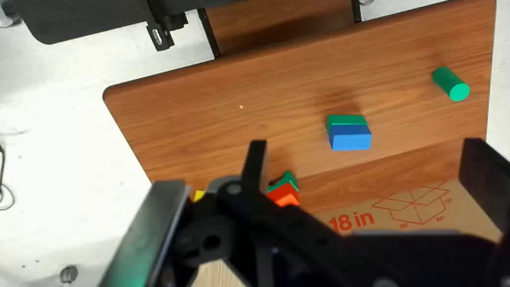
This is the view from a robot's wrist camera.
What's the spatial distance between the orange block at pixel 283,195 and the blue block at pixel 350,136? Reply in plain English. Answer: The straight-line distance between the orange block at pixel 283,195 and the blue block at pixel 350,136 is 163 mm.
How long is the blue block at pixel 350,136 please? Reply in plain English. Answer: Tip to tip, the blue block at pixel 350,136 measures about 66 mm.
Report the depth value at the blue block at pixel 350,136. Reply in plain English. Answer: Seen from the camera, the blue block at pixel 350,136 lies at a depth of 555 mm.
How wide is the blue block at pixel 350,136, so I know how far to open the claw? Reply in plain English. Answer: To fit around the blue block at pixel 350,136, the fingers should spread 40 mm.
